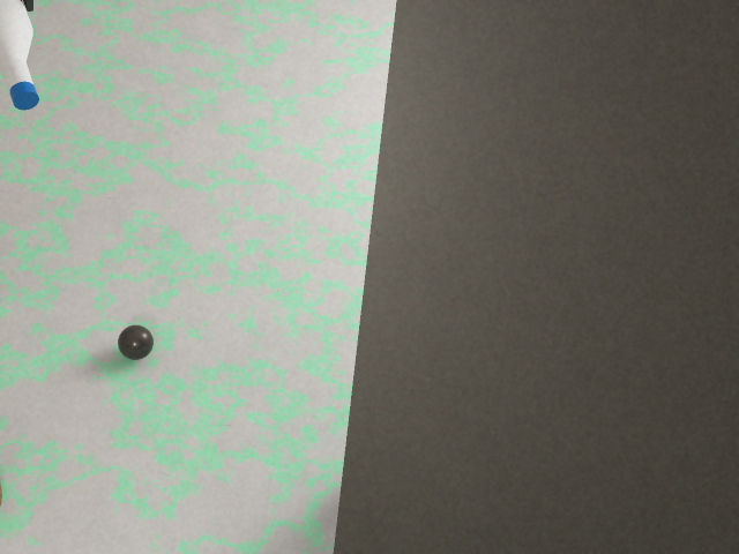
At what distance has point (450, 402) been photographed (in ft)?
2.137

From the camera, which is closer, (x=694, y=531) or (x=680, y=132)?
(x=680, y=132)

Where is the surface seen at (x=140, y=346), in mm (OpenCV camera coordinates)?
(-275, 84, 1228)

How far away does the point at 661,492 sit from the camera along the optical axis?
66.9 centimetres

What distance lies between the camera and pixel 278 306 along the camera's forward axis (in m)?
1.352

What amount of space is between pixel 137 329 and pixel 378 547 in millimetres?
570

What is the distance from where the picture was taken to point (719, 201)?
0.526 metres

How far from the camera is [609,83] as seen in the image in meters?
0.496

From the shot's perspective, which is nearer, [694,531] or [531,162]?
[531,162]

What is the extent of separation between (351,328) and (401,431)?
658 millimetres

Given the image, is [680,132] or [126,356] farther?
[126,356]

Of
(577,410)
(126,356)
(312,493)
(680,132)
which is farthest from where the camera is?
(126,356)

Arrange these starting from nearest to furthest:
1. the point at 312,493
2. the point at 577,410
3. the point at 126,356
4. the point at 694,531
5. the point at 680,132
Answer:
1. the point at 680,132
2. the point at 577,410
3. the point at 694,531
4. the point at 312,493
5. the point at 126,356

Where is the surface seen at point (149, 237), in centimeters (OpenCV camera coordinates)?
(-30.9, -5.6, 143.9)

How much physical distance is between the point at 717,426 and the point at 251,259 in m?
0.890

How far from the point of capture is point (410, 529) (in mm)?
740

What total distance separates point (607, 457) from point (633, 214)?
19.1 cm

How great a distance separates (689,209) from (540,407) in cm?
17.0

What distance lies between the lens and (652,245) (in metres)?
0.550

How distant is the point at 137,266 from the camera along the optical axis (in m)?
1.389

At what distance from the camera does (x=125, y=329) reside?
123.8 centimetres

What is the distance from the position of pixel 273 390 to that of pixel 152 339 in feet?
0.524

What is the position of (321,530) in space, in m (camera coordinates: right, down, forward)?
(-0.051, 0.269, 1.087)
